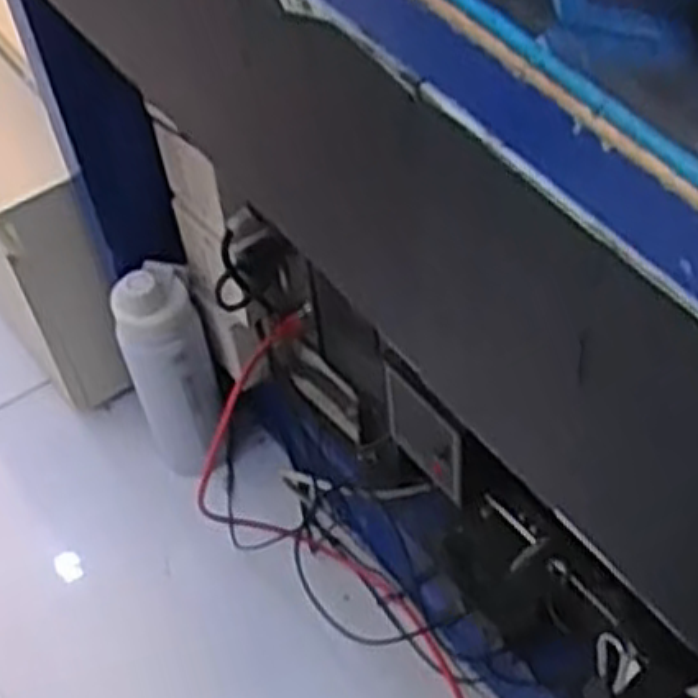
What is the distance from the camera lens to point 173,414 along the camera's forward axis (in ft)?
3.926

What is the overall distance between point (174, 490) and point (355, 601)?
0.269m

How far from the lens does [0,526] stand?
4.380 feet

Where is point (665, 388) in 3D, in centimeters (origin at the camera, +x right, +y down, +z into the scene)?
(18.4, 2.3, 65.7)

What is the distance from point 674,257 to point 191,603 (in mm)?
1091

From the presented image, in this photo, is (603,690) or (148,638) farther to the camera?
(148,638)

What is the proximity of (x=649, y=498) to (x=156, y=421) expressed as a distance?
25.26 inches

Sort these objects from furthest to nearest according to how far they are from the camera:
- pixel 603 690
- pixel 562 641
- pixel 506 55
1. pixel 562 641
2. pixel 603 690
3. pixel 506 55

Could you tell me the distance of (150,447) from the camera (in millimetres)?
1239

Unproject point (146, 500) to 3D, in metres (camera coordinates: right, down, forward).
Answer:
(-0.231, 0.174, 1.299)

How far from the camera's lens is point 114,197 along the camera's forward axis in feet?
3.575

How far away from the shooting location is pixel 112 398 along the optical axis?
132.4 cm

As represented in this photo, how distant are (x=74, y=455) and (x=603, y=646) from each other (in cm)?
72.0

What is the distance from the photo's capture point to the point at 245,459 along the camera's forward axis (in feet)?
4.099

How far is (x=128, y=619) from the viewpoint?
1391 millimetres

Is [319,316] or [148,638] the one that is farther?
[148,638]

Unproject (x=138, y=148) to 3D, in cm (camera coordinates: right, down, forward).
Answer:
(-18.3, -17.3, 102.1)

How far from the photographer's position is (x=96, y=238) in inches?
45.52

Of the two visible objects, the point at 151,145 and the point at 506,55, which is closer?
the point at 506,55

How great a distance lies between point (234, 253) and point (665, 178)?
65.9 centimetres

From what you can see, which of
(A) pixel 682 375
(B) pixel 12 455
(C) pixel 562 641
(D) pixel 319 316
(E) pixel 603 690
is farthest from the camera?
(B) pixel 12 455

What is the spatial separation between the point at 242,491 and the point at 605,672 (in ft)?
1.851

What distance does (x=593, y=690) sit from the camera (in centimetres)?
82.7
